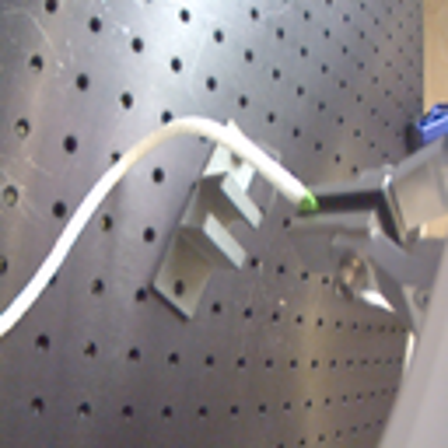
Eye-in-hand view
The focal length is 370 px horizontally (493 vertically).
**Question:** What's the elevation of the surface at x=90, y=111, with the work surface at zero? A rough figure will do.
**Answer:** About 0.00 meters.

